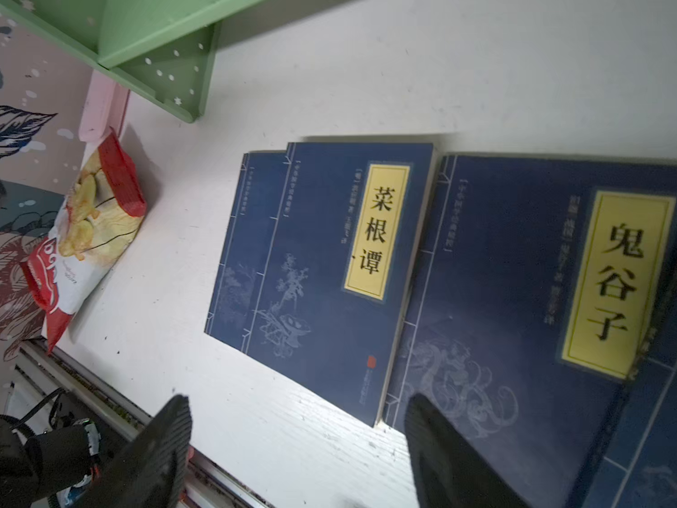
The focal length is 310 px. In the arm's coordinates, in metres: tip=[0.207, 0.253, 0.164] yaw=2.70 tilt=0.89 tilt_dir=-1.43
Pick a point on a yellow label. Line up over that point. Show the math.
Yellow label: pixel (630, 220)
Going straight down, the gripper lands at: (414, 356)
Offset right in the picture ≈ 0.120 m
Offset up in the picture ≈ 0.072 m
Picture right, in the arm's axes = (cos(yaw), sin(yaw)) = (cos(2.70), sin(2.70)) = (-0.904, 0.427)
Picture up, in the arm's axes = (-sin(yaw), cos(yaw)) = (-0.427, -0.904)
Move = offset right × picture right + offset up × picture up = 0.120 × (-0.904, 0.427) + 0.072 × (-0.427, -0.904) = (-0.139, -0.014) m
Goal = tip + move = (0.207, 0.253) + (-0.139, -0.014) = (0.068, 0.239) m
Distance to move = √((-0.139)² + (-0.014)²) = 0.140 m
Lined up already (within 0.02 m)? 0.140 ≥ 0.02, so no
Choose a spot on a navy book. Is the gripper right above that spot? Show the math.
Navy book: pixel (552, 244)
Going straight down, the gripper lands at: (414, 356)
Offset right in the picture ≈ 0.085 m
Offset up in the picture ≈ 0.063 m
Picture right, in the arm's axes = (cos(yaw), sin(yaw)) = (cos(2.70), sin(2.70)) = (-0.904, 0.427)
Picture up, in the arm's axes = (-sin(yaw), cos(yaw)) = (-0.427, -0.904)
Move = offset right × picture right + offset up × picture up = 0.085 × (-0.904, 0.427) + 0.063 × (-0.427, -0.904) = (-0.104, -0.021) m
Goal = tip + move = (0.207, 0.253) + (-0.104, -0.021) = (0.103, 0.232) m
Distance to move = √((-0.104)² + (-0.021)²) = 0.106 m
Lined up (within 0.02 m)? 0.106 ≥ 0.02, so no
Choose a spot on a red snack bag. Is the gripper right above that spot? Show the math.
Red snack bag: pixel (97, 223)
Going straight down, the gripper lands at: (414, 356)
Offset right in the picture ≈ -0.374 m
Offset up in the picture ≈ 0.135 m
Picture right, in the arm's axes = (cos(yaw), sin(yaw)) = (cos(2.70), sin(2.70)) = (-0.904, 0.427)
Picture up, in the arm's axes = (-sin(yaw), cos(yaw)) = (-0.427, -0.904)
Move = offset right × picture right + offset up × picture up = -0.374 × (-0.904, 0.427) + 0.135 × (-0.427, -0.904) = (0.280, -0.282) m
Goal = tip + move = (0.207, 0.253) + (0.280, -0.282) = (0.487, -0.029) m
Distance to move = √(0.280² + (-0.282)²) = 0.397 m
Lined up (within 0.02 m)? 0.397 ≥ 0.02, so no
